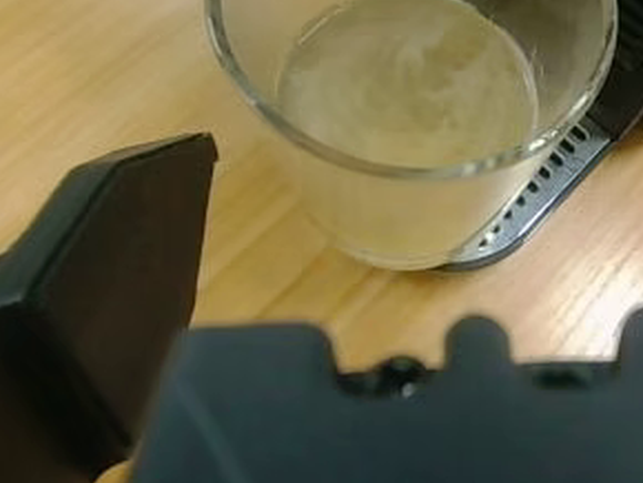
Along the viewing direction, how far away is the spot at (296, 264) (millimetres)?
209 mm
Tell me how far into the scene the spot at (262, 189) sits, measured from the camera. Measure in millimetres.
217 mm
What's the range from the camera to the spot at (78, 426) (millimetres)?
90 mm
